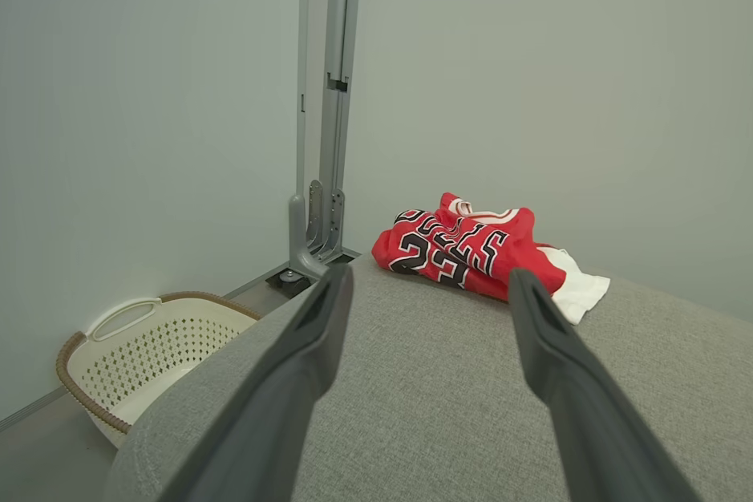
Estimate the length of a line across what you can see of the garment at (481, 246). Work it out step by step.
Physical size ≈ 25.9 cm
Edge pixels: (395, 221), (609, 283)
Size in the image = √((609 − 395)² + (283 − 221)²) = 223 px
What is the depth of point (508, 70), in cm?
64.2
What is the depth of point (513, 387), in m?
0.289
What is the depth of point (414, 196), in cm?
79.3
